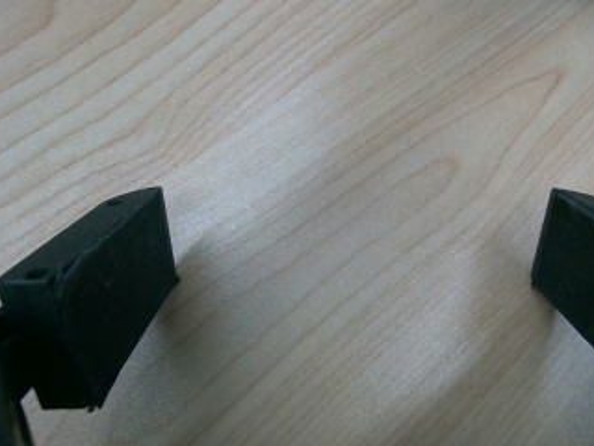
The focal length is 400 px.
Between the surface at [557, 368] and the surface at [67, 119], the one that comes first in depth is the surface at [557, 368].
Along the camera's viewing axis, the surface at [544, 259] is 3 inches out.
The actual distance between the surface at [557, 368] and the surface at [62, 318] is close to 4 inches.
